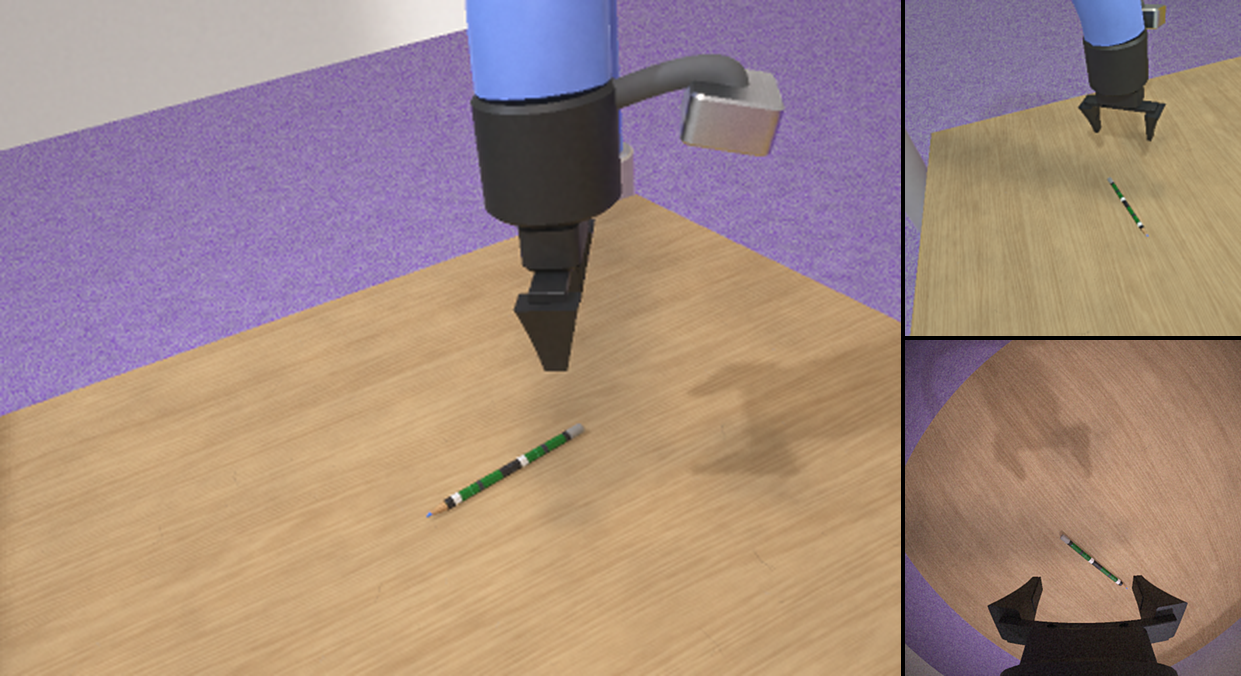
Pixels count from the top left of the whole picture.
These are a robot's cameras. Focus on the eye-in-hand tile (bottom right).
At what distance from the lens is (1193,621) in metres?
0.256

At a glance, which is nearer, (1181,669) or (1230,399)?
(1230,399)

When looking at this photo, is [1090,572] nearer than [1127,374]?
No

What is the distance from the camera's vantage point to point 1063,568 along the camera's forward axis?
0.766ft

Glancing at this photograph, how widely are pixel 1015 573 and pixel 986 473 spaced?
14.2cm

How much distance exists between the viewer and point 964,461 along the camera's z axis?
0.678ft

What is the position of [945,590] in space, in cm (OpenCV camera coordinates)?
(-24.7, 15.6, 26.3)

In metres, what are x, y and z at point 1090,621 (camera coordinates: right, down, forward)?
(0.026, 0.186, 0.256)

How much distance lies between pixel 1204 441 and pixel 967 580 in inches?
16.26

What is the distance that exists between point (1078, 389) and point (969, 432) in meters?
0.147

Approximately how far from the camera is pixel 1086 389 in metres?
0.181

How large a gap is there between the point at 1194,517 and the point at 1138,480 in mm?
99

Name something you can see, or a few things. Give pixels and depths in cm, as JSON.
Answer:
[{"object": "pencil", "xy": [1091, 560], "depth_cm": 22.1}]

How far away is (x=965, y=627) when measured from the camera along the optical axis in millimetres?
1279

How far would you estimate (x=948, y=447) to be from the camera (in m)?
0.203

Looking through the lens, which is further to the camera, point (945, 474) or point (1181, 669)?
point (1181, 669)

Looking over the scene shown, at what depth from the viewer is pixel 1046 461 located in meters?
0.203

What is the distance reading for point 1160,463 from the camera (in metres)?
0.196
